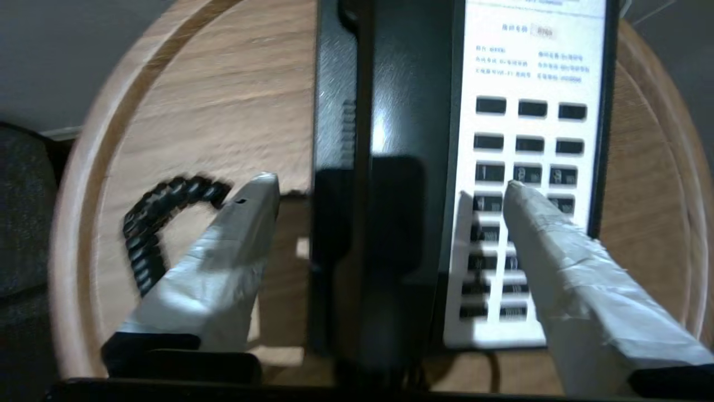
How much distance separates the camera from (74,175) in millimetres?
193

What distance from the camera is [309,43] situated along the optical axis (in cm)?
22.0

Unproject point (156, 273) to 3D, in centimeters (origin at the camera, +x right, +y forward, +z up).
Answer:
(-11.0, 19.5, -3.7)

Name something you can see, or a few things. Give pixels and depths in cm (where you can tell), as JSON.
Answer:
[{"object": "black phone handset", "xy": [390, 111]}, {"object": "dark keys", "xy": [524, 145], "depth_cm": 18.4}]

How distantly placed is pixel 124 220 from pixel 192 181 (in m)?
0.04

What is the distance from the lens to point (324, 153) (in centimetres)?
18.0

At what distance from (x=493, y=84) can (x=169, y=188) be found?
7.23 inches

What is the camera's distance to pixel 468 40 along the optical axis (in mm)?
176

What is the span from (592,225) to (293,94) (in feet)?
0.60

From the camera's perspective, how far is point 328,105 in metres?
0.18

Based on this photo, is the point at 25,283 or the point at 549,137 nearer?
the point at 549,137

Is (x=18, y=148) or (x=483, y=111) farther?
(x=18, y=148)

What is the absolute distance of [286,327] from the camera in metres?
0.22

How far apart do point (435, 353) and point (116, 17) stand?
0.47 m

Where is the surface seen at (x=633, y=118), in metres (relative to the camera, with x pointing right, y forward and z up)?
(0.188, 0.244, 0.059)

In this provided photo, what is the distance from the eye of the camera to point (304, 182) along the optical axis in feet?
0.72

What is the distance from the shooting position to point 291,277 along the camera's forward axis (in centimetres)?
21.8
